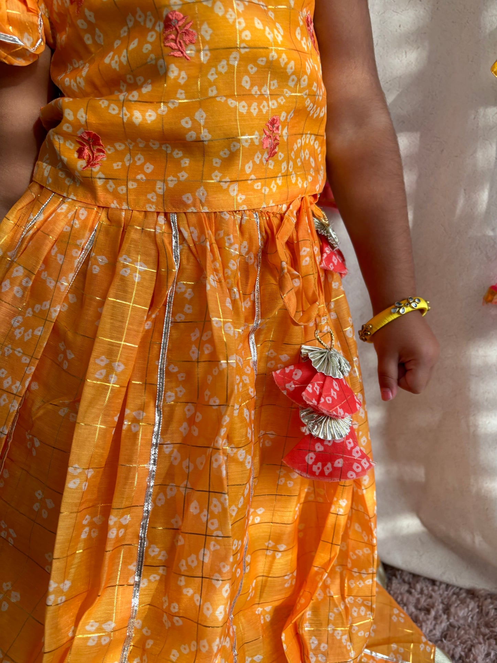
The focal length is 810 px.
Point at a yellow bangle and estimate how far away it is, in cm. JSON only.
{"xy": [392, 316], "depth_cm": 55.1}
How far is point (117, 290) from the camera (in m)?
0.484
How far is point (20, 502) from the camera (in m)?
0.514
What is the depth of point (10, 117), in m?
0.527
